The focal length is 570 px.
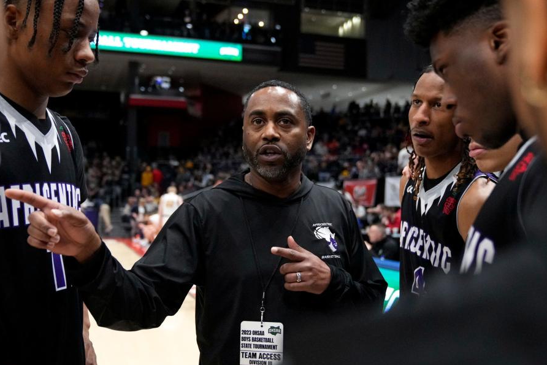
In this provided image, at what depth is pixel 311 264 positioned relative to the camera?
6.51 ft

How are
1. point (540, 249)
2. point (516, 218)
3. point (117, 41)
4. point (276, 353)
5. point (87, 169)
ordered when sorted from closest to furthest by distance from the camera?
point (540, 249), point (516, 218), point (276, 353), point (117, 41), point (87, 169)

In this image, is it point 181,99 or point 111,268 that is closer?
point 111,268

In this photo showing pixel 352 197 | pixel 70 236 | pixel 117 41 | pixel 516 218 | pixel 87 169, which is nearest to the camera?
pixel 516 218

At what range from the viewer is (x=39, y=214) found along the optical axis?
1.46 meters

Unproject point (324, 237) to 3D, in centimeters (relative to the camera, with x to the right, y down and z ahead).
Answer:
(20, 22, 228)

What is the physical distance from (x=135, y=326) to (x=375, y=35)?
22125 millimetres

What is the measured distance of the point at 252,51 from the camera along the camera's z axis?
65.1 feet

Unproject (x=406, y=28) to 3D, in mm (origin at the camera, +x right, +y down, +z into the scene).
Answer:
(331, -384, 1404)

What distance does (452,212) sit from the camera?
6.99ft

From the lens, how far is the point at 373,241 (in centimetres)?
842

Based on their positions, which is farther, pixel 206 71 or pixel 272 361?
pixel 206 71

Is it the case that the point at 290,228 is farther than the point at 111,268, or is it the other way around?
the point at 290,228

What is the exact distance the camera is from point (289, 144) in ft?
7.65

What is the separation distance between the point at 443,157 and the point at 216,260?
3.41 feet

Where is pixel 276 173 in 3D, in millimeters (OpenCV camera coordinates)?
(14, -38, 2304)

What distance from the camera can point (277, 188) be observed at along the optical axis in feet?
7.69

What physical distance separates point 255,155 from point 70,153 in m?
0.71

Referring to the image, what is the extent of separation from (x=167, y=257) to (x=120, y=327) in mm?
298

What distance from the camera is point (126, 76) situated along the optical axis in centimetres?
2293

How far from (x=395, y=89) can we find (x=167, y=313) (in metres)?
23.1

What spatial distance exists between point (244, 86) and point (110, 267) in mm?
23500

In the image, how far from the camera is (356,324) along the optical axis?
0.52m
